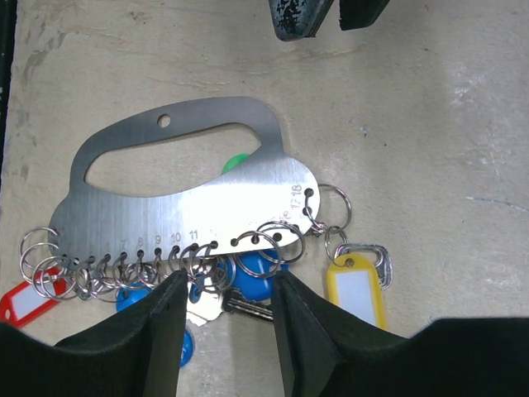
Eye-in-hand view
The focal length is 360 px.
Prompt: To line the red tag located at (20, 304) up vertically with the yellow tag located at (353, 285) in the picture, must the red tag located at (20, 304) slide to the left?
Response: no

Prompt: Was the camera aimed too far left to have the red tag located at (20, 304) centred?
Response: no

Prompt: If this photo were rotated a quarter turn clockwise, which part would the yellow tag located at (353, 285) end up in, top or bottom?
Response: bottom

